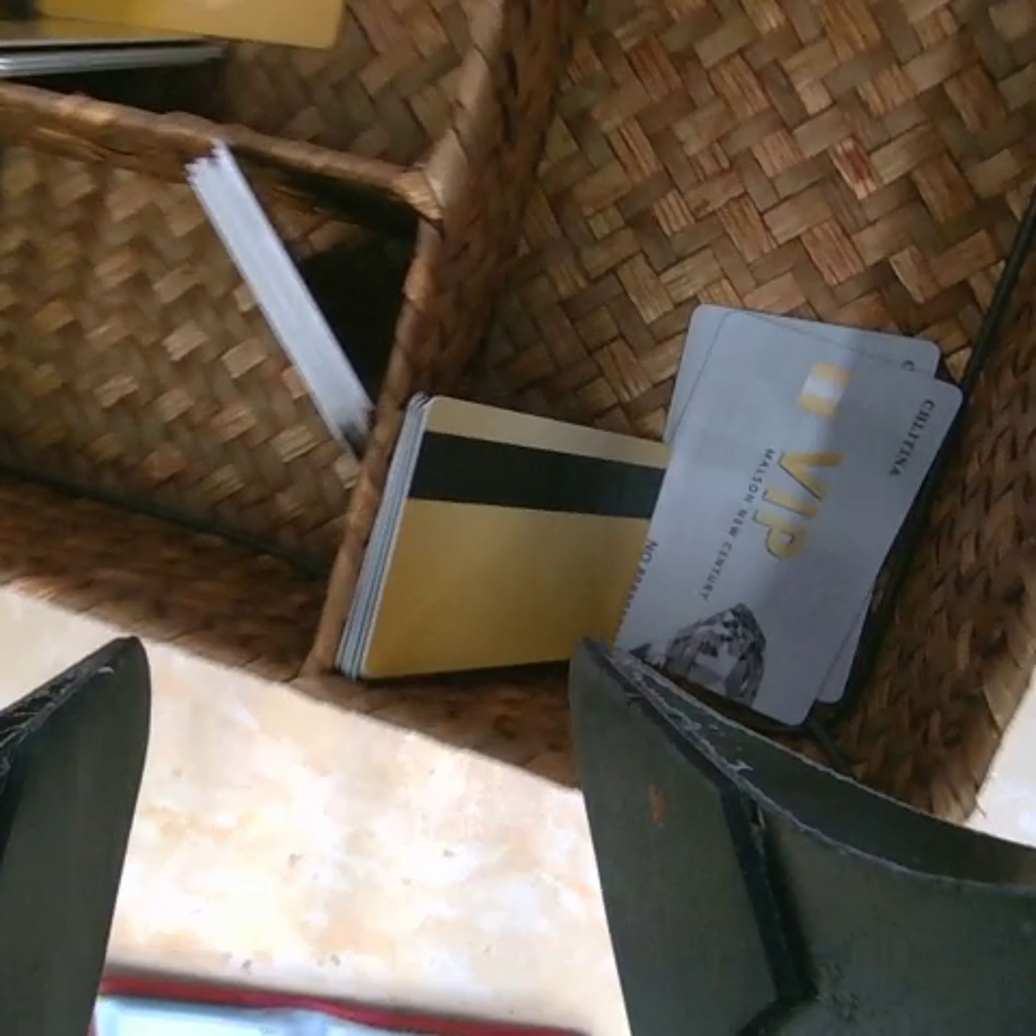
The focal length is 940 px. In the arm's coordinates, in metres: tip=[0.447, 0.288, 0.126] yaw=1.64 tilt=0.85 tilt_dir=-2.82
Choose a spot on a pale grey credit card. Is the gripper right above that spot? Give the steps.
Pale grey credit card: pixel (812, 430)
Where the gripper would land: (394, 631)
Gap right in the picture: about 0.080 m
Gap up in the picture: about 0.040 m
Picture right, in the arm's axes = (cos(yaw), sin(yaw)) = (cos(1.64), sin(1.64)) = (-0.069, 0.998)
Picture up, in the arm's axes = (-sin(yaw), cos(yaw)) = (-0.998, -0.069)
Move = gap right * picture right + gap up * picture up = 0.080 * (-0.069, 0.998) + 0.040 * (-0.998, -0.069) = (-0.045, 0.077) m
Goal = tip + move = (0.447, 0.288) + (-0.045, 0.077) = (0.402, 0.365) m
Distance to move = sqrt((-0.045)^2 + 0.077^2) = 0.089 m
Lined up (within 0.02 m)? 0.089 >= 0.02, so no
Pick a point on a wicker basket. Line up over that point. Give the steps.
Wicker basket: pixel (812, 152)
Where the gripper would land: (394, 631)
Gap right in the picture: about 0.078 m
Gap up in the picture: about 0.101 m
Picture right, in the arm's axes = (cos(yaw), sin(yaw)) = (cos(1.64), sin(1.64)) = (-0.069, 0.998)
Picture up, in the arm's axes = (-sin(yaw), cos(yaw)) = (-0.998, -0.069)
Move = gap right * picture right + gap up * picture up = 0.078 * (-0.069, 0.998) + 0.101 * (-0.998, -0.069) = (-0.106, 0.071) m
Goal = tip + move = (0.447, 0.288) + (-0.106, 0.071) = (0.341, 0.359) m
Distance to move = sqrt((-0.106)^2 + 0.071^2) = 0.128 m
Lined up before the move (within 0.02 m)? 0.128 >= 0.02, so no
